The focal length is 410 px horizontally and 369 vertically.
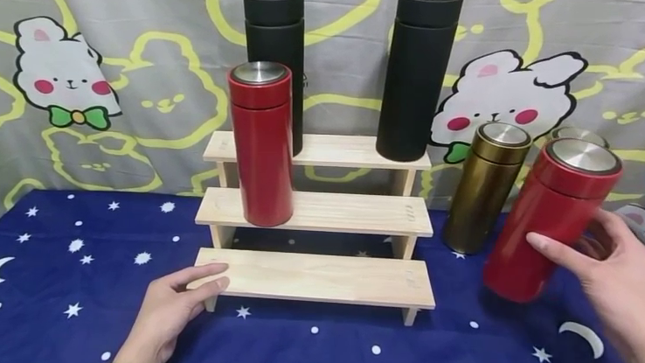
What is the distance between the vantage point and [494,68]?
52.7 cm

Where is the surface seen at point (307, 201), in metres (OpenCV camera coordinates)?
(-0.021, 0.030, 0.575)

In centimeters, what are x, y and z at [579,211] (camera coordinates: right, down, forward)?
(23.8, 2.9, 40.9)

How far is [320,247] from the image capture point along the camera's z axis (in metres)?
0.64

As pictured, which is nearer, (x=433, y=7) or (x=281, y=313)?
(x=433, y=7)

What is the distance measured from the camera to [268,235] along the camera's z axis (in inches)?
25.21

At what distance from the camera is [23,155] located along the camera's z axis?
0.63 m

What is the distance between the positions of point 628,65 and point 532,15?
5.76 inches

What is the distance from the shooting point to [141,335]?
16.55 inches

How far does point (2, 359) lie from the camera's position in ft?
1.54

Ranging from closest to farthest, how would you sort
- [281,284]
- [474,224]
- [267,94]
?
[267,94]
[281,284]
[474,224]

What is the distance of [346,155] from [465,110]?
7.18 inches

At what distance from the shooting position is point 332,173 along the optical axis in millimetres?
654

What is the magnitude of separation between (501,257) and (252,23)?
0.40 metres

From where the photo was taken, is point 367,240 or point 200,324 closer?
point 200,324

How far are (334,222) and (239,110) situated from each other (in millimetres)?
204

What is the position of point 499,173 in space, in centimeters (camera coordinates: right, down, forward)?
(22.4, -1.4, 54.1)

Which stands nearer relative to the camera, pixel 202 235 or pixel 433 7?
pixel 433 7

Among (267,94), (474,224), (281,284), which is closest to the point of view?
(267,94)

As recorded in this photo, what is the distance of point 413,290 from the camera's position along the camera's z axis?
521 millimetres

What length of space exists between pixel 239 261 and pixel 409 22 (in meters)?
0.38

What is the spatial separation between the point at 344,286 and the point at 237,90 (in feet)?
0.96

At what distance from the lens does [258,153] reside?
0.44 meters
